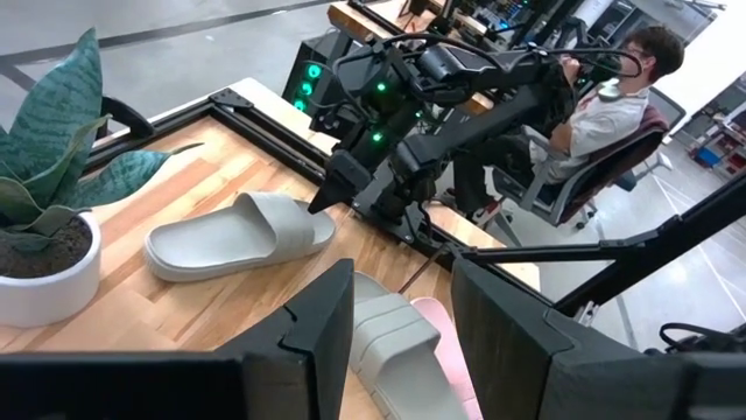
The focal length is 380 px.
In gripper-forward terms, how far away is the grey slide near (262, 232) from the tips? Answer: 37.8 cm
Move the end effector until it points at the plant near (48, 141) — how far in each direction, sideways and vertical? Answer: left: 27.9 cm; up: 0.6 cm
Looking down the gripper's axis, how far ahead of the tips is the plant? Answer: 21.0 cm
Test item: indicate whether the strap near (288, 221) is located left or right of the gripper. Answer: left
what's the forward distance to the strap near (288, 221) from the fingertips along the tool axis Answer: 37.1 cm
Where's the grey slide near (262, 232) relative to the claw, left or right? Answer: left
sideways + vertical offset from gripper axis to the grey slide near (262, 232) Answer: left: 16.5 cm; down: 14.6 cm
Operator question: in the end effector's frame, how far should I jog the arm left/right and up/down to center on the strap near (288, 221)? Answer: left: 12.7 cm; down: 12.6 cm
